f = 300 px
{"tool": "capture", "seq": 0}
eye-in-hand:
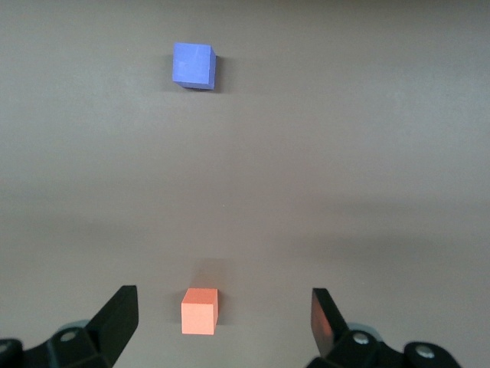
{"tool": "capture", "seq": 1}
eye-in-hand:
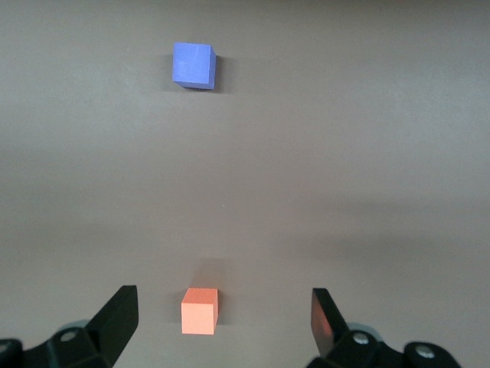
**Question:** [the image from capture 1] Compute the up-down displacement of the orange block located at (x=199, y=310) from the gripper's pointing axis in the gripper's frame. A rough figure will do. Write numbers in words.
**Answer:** Twenty-one centimetres down

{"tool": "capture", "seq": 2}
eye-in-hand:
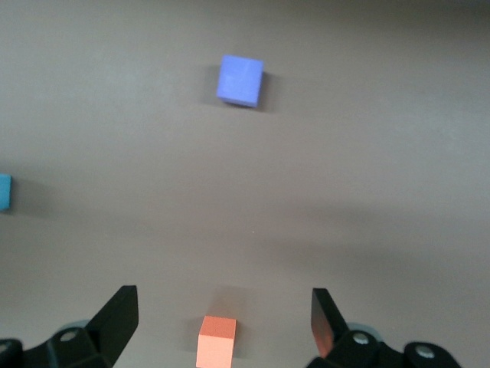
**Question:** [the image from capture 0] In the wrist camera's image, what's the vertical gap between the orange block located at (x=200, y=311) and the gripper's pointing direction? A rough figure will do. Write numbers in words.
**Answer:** Twenty-one centimetres down

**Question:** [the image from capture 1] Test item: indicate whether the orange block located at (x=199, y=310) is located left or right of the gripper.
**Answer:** Left

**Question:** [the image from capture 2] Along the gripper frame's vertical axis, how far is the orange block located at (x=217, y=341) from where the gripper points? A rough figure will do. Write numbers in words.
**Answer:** Twenty-four centimetres down

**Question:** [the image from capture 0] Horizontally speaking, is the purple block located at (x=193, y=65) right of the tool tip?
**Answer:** No

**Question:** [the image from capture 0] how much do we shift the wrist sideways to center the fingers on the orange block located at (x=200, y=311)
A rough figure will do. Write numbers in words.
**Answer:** Seven centimetres to the left

